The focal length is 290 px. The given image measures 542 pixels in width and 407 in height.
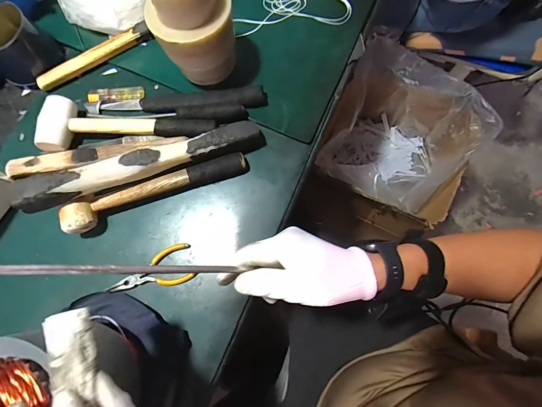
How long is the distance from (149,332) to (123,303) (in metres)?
0.057

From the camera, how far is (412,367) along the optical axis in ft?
1.311

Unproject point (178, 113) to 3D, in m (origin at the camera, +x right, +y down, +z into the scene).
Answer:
(-0.141, -0.136, 0.441)

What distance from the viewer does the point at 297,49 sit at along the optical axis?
491 millimetres

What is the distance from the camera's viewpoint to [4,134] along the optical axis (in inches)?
18.87

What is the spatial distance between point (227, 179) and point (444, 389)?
34.1 cm

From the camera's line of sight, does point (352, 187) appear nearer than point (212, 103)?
No

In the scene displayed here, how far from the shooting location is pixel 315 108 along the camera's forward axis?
0.456 meters

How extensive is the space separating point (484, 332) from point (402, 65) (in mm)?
662

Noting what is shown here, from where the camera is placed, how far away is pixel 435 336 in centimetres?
45.9

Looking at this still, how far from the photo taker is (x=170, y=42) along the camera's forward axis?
0.370m

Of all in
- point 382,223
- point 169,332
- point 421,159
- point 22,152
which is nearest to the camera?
point 169,332

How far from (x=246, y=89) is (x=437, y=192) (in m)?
0.650

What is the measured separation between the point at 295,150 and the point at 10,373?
38.5 cm

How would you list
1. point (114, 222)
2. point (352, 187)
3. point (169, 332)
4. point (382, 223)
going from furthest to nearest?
point (382, 223) → point (352, 187) → point (114, 222) → point (169, 332)

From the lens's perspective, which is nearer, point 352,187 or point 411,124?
point 352,187

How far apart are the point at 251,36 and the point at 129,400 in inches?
20.50

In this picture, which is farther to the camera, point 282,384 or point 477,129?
point 477,129

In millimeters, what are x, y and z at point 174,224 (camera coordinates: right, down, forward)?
(-142, 30, 426)

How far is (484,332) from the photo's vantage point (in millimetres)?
574

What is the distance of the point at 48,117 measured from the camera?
0.433 meters

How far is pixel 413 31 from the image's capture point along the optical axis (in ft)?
2.739

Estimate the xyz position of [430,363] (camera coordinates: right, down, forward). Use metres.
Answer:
(0.220, 0.221, 0.401)
